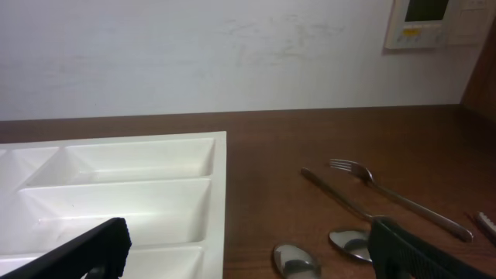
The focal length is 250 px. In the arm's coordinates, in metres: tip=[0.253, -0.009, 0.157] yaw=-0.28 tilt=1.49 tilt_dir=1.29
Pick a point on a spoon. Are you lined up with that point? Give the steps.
Spoon: pixel (298, 266)
Going straight down, the gripper lands: below the picture
Gap right in the picture ≈ 0.051 m
Gap up in the picture ≈ 0.099 m
Picture right, in the arm's axes = (cos(yaw), sin(yaw)) = (cos(-0.28), sin(-0.28)) = (0.961, -0.276)
Picture up, in the arm's axes = (-sin(yaw), cos(yaw)) = (0.276, 0.961)
Move = gap right × picture right + gap up × picture up = 0.051 × (0.961, -0.276) + 0.099 × (0.276, 0.961) = (0.076, 0.081) m
Target = tip + move = (0.253, -0.009) + (0.076, 0.081) = (0.329, 0.072) m
Distance to move = √(0.076² + 0.081²) = 0.111 m
Lined up (within 0.02 m)? 0.111 ≥ 0.02, so no
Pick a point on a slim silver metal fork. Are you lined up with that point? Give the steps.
Slim silver metal fork: pixel (349, 166)
Going straight down, the gripper lands: below the picture
Gap right in the picture ≈ 0.163 m
Gap up in the picture ≈ 0.272 m
Picture right, in the arm's axes = (cos(yaw), sin(yaw)) = (cos(-0.28), sin(-0.28)) = (0.961, -0.276)
Picture up, in the arm's axes = (-sin(yaw), cos(yaw)) = (0.276, 0.961)
Move = gap right × picture right + gap up × picture up = 0.163 × (0.961, -0.276) + 0.272 × (0.276, 0.961) = (0.232, 0.216) m
Target = tip + move = (0.253, -0.009) + (0.232, 0.216) = (0.485, 0.207) m
Distance to move = √(0.232² + 0.216²) = 0.317 m
Lined up (within 0.02 m)? 0.317 ≥ 0.02, so no
